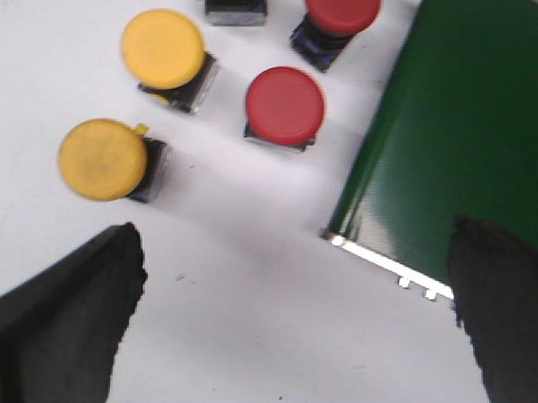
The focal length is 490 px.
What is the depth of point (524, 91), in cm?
24.3
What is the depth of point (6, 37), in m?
0.30
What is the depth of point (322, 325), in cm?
29.1
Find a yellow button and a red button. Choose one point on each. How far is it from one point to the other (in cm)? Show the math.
Yellow button: at (162, 43), depth ≈ 22.6 cm
Red button: at (284, 99), depth ≈ 22.8 cm
Difference in the image plane ≈ 6.2 cm
Depth difference = 22.8 − 22.6 = 0.2 cm
Distance = √(difference in the image plane² + depth difference²) = √(6.2² + 0.2²) = 6.2 cm
